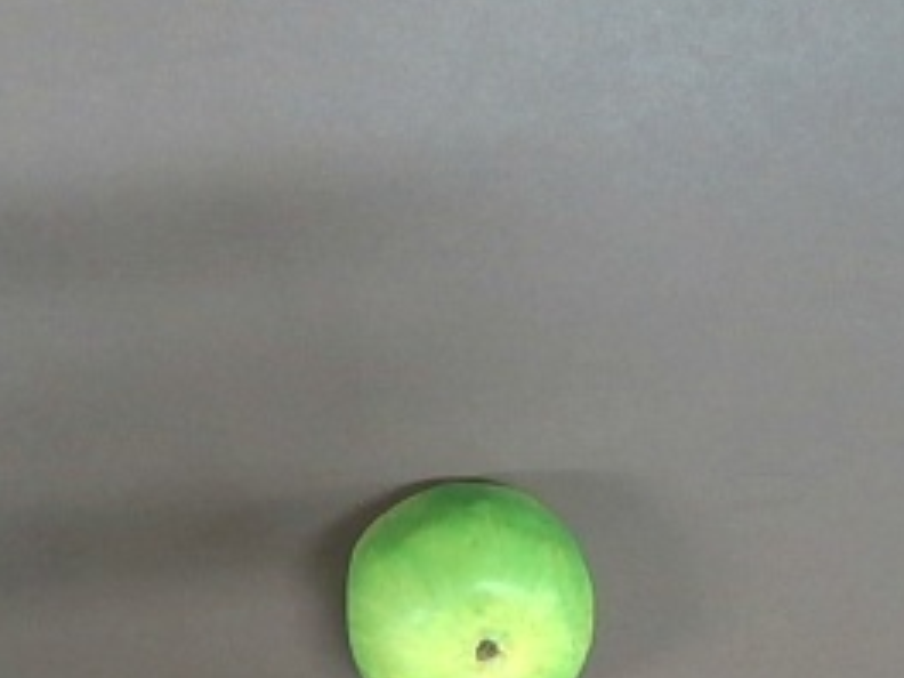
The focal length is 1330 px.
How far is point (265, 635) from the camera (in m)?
0.465
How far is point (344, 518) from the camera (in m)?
0.454
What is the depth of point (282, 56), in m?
0.412
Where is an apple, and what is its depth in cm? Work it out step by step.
Position in the image: (467, 604)
Edge pixels: (344, 607), (594, 607)
Span in pixels = 594 - 344 = 250 px
Real span ≈ 7.7 cm
Depth = focal length · real span / span in pixels = 1330 · 7.7 / 250 = 41.0 cm
